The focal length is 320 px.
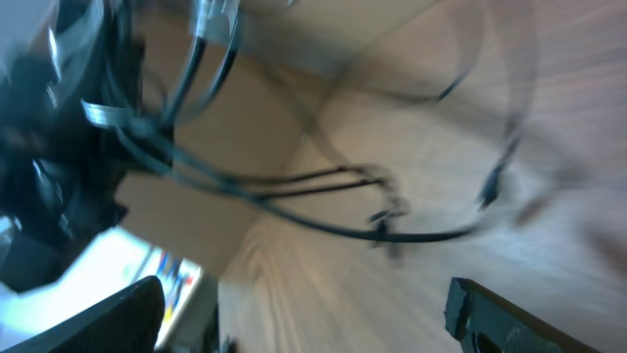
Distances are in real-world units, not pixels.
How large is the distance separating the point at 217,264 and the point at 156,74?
586mm

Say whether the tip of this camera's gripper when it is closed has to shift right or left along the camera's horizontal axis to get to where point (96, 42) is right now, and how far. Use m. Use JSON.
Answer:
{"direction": "left", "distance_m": 0.107}

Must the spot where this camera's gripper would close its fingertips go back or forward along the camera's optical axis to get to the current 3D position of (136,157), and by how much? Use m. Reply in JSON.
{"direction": "forward", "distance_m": 0.112}

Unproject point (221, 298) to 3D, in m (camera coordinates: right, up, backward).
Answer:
(-0.235, -0.326, -0.841)

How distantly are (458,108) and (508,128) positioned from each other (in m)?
0.087

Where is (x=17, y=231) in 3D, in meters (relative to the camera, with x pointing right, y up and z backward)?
(-0.233, -0.045, -0.251)

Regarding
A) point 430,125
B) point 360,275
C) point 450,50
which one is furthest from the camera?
point 450,50

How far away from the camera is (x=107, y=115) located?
0.177m

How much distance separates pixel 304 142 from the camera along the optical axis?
0.910 m

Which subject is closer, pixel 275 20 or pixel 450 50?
pixel 450 50

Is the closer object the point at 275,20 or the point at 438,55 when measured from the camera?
the point at 438,55

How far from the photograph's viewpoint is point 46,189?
22.7 cm

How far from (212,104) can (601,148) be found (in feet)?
2.899

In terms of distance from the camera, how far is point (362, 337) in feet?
1.018

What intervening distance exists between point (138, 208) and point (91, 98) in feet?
2.788

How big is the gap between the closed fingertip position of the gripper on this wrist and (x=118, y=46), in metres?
0.156

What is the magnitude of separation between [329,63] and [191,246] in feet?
2.311

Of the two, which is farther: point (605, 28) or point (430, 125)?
point (430, 125)

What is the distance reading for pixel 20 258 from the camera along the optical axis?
256 millimetres

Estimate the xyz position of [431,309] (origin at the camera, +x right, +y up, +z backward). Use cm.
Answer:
(9.9, -10.9, -25.8)

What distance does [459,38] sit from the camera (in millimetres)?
440

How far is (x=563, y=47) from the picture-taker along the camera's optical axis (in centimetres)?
27.5

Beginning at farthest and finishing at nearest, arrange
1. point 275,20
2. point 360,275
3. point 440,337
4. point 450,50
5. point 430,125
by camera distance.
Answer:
point 275,20 > point 450,50 > point 430,125 > point 360,275 > point 440,337

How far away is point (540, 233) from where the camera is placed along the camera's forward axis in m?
0.214

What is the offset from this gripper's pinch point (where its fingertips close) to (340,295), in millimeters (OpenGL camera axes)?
(36, -108, -285)

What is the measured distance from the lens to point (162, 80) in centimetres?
88.7

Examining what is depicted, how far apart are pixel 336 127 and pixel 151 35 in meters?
0.592
